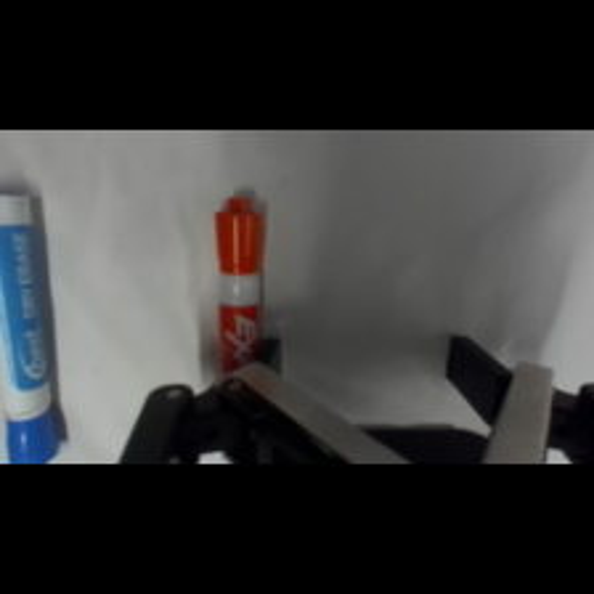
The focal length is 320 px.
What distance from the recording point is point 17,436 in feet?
0.417

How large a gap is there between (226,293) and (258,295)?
0.48 inches

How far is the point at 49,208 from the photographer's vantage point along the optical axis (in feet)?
0.393

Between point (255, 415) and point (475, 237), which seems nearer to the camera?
point (255, 415)

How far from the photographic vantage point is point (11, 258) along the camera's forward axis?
113 millimetres

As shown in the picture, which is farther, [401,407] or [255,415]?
[401,407]

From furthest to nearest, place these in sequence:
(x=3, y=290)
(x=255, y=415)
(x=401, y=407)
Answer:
(x=401, y=407) > (x=3, y=290) > (x=255, y=415)

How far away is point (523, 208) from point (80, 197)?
6.67 inches

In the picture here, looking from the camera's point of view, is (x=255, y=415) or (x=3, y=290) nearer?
(x=255, y=415)

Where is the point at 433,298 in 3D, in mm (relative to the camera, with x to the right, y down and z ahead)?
(56, -1, 133)

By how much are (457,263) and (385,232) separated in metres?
0.033

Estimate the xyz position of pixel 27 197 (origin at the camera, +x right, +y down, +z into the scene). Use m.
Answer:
(-0.097, -0.037, 0.115)

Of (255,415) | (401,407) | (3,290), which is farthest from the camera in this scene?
(401,407)

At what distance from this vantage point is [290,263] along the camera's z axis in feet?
0.420

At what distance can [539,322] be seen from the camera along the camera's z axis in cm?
13.7

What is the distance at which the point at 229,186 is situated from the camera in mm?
120

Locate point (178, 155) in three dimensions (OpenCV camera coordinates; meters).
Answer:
(-0.043, -0.053, 0.116)

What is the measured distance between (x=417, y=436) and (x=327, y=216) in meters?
0.082

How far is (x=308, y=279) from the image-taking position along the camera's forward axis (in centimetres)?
13.0

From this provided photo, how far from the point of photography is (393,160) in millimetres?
120

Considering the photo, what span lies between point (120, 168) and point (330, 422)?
0.113 m

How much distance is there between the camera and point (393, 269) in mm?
130

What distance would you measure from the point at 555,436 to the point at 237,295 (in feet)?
0.375
